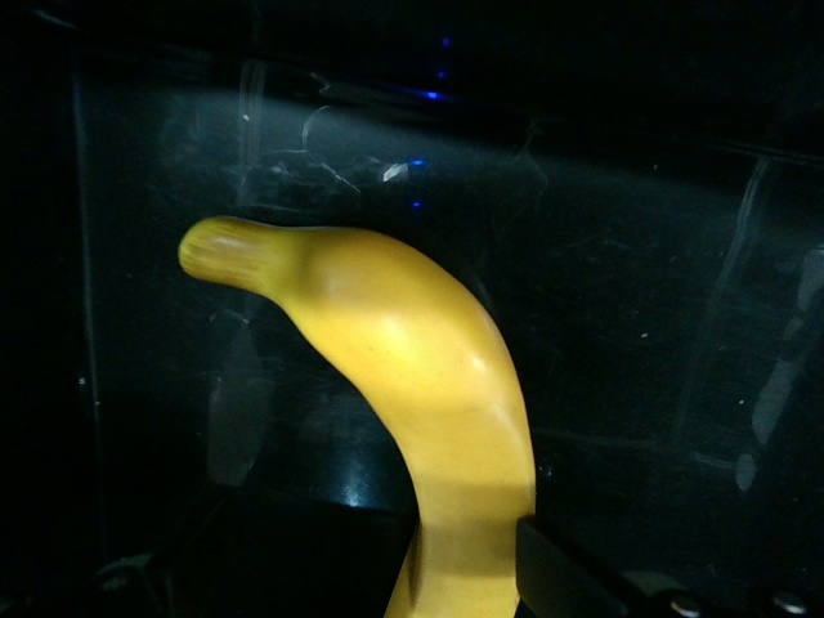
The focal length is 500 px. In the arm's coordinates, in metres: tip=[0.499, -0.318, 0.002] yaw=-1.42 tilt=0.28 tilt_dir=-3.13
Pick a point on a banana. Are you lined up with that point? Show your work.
Banana: at (412, 362)
Going straight down, the gripper lands at: (386, 488)
Error right in the picture: about 0.012 m
Error up in the picture: about 0.065 m
Picture right, in the arm's axes = (cos(yaw), sin(yaw)) = (cos(-1.42), sin(-1.42)) = (0.150, -0.989)
Picture up, in the arm's axes = (-sin(yaw), cos(yaw)) = (0.989, 0.150)
Move = error right * picture right + error up * picture up = 0.012 * (0.150, -0.989) + 0.065 * (0.989, 0.150) = (0.066, -0.002) m
Goal = tip + move = (0.499, -0.318) + (0.066, -0.002) = (0.565, -0.320) m
Length of the move = sqrt(0.066^2 + (-0.002)^2) = 0.066 m
Lined up (within 0.02 m)? 0.066 >= 0.02, so no
